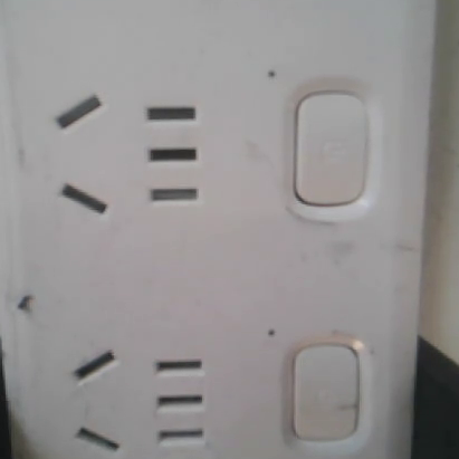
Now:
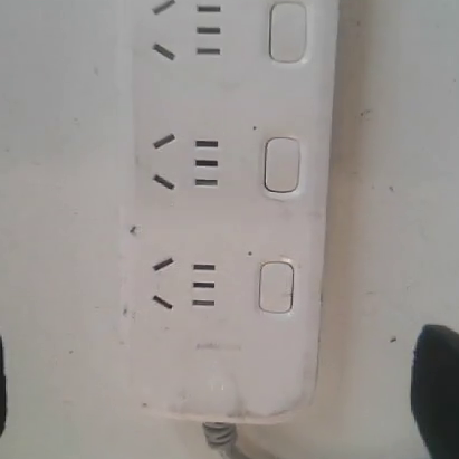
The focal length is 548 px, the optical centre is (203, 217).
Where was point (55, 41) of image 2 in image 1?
out of view
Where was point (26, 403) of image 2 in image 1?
out of view
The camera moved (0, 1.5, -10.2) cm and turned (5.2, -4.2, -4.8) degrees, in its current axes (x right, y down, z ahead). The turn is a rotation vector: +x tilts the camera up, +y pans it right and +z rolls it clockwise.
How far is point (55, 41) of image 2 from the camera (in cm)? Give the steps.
Match in image 1: out of view, so can't triangulate
Depth ≈ 20.6 cm
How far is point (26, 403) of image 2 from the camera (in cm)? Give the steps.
Match in image 1: out of view, so can't triangulate
Depth ≈ 22.8 cm
